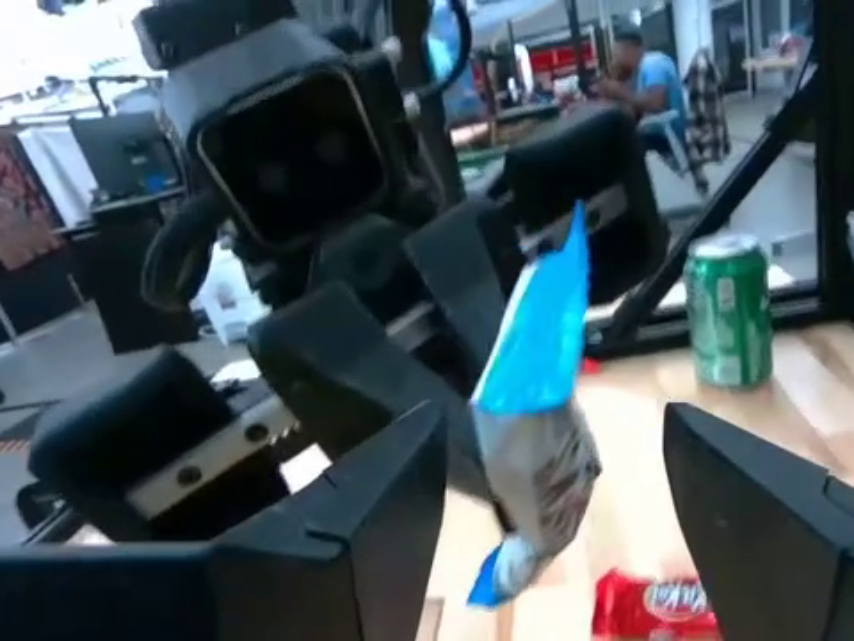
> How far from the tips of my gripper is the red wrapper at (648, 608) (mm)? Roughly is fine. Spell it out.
Two hundred thirty-three millimetres
